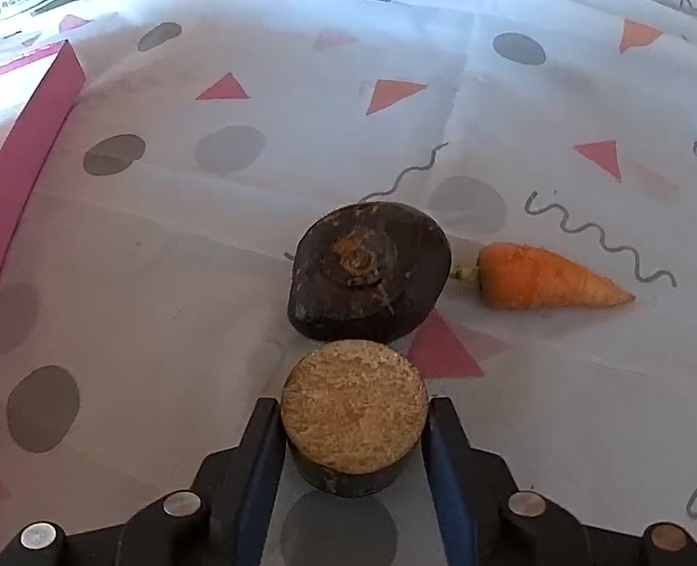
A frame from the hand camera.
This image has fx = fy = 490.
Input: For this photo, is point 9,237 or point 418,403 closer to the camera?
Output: Point 418,403.
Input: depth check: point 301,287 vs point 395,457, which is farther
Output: Point 301,287.
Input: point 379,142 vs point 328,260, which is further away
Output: Point 379,142.
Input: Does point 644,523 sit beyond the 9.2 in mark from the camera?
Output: Nope.
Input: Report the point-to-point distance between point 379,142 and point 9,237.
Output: 6.5 in.
